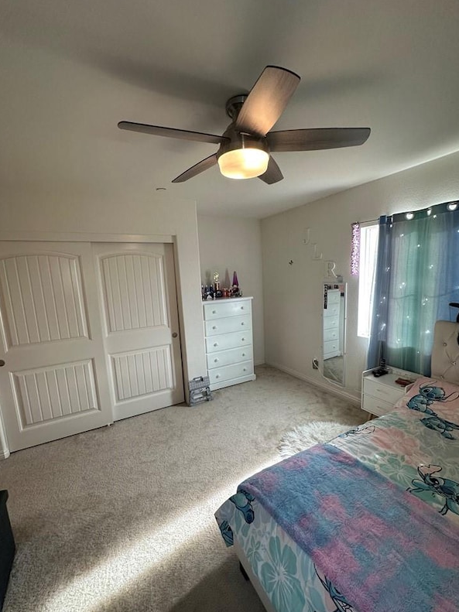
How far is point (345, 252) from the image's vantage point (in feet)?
9.75

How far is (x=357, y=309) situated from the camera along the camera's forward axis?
290 cm

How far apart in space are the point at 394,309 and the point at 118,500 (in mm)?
2809

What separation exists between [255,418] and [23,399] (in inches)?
89.1

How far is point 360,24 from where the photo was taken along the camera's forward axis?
98cm

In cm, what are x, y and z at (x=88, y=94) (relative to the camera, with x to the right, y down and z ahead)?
(-66, -98, 124)

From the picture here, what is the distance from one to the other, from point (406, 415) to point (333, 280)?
1710mm

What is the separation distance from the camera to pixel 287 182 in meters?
2.56

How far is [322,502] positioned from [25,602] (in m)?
1.54

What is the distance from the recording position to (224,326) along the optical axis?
3457mm

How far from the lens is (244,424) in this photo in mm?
2652

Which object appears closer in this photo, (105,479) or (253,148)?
(253,148)

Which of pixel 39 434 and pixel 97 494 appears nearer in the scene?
pixel 97 494

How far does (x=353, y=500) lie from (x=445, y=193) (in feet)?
7.77

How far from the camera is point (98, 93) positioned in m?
1.24

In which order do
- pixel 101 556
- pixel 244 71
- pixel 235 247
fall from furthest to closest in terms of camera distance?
pixel 235 247, pixel 101 556, pixel 244 71

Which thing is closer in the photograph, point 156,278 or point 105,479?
point 105,479

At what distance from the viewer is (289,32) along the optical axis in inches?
39.1

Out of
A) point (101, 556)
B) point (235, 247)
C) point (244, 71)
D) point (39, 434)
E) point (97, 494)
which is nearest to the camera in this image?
point (244, 71)

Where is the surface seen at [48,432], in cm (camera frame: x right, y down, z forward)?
(-178, 125, 247)

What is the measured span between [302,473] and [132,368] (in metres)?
2.18

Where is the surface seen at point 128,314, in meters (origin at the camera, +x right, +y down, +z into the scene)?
(-1.10, 0.10, 2.82)

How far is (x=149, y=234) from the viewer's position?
279cm
